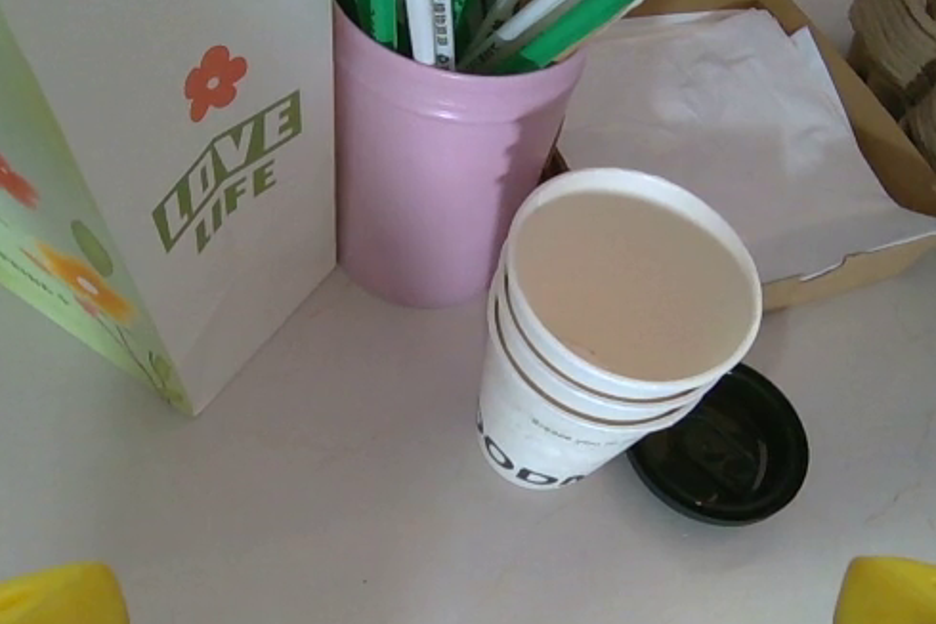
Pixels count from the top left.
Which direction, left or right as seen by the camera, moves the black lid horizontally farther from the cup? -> right
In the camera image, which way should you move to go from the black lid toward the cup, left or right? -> left
